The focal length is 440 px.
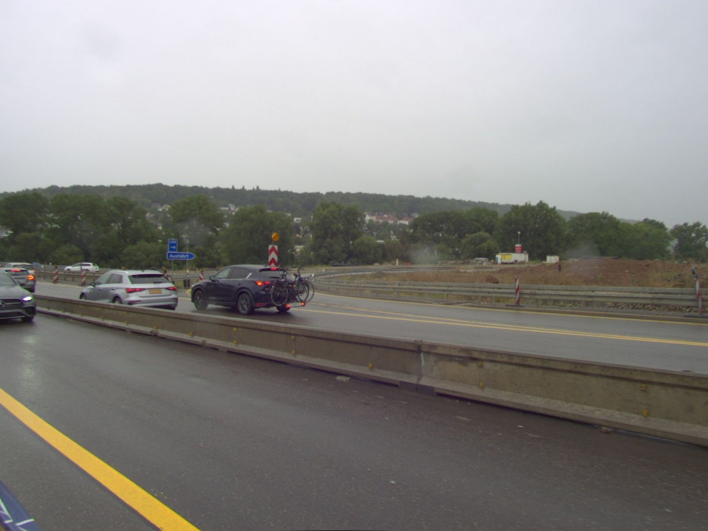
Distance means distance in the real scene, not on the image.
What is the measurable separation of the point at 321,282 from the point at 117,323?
5.87 meters

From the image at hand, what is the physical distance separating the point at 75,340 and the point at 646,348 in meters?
11.4

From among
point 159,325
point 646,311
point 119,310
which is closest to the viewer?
point 159,325

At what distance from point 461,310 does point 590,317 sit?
428cm

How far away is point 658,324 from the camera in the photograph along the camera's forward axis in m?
12.2

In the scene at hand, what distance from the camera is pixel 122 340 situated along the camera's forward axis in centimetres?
989

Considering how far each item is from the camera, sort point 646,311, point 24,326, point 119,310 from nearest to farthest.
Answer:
point 119,310
point 24,326
point 646,311

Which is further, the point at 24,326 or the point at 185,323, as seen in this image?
the point at 24,326

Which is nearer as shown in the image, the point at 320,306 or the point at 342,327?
the point at 342,327

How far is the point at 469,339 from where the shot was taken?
31.1 feet

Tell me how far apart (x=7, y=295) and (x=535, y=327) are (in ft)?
48.9

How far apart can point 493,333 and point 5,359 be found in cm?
962

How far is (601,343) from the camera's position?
355 inches

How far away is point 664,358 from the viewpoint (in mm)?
7310

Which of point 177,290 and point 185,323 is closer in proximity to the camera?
point 185,323

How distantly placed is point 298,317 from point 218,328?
5914mm

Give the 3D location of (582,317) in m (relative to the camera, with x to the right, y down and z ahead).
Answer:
(7.35, 1.62, 14.48)

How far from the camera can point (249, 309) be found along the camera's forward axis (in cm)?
1410

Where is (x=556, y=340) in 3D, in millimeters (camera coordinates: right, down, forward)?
(4143, 1502, 9192)

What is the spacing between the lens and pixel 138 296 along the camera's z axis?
1226 centimetres

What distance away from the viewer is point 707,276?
17650 millimetres

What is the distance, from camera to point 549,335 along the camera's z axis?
33.2 ft

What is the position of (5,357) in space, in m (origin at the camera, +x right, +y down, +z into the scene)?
(-5.93, 1.53, 7.32)
